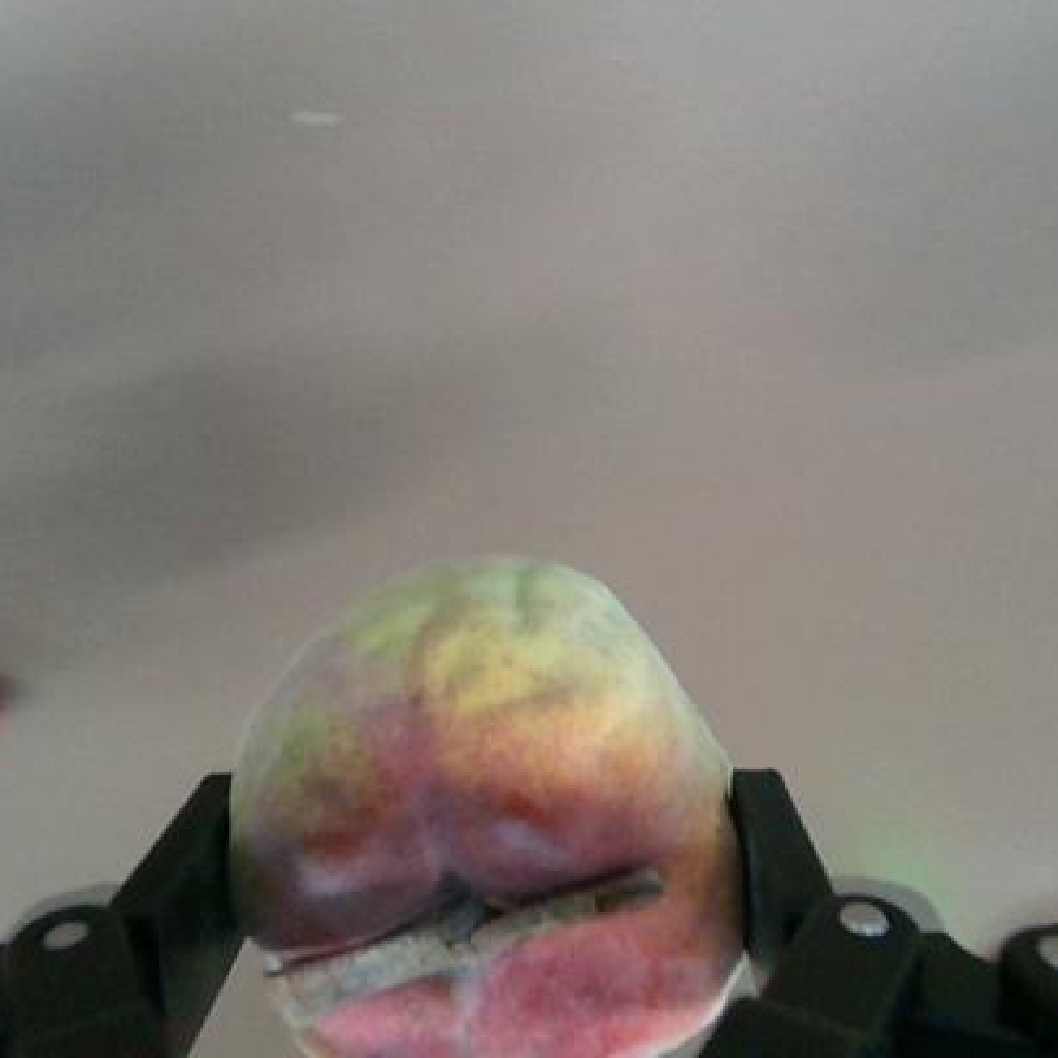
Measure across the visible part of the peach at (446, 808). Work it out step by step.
True size: about 6.8 cm
Endpoints: (232, 808), (723, 808)
Size in the image = 723 - 232 = 491 px
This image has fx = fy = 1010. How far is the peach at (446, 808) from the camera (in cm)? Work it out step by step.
Distance from the camera = focal length * true size / size in the image = 1010 * 6.8 / 491 = 14.0 cm
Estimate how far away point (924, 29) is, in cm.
30.3
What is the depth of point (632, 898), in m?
0.131
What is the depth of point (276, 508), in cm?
37.3
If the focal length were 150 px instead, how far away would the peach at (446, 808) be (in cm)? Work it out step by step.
Distance from the camera = focal length * true size / size in the image = 150 * 6.8 / 491 = 2.1 cm
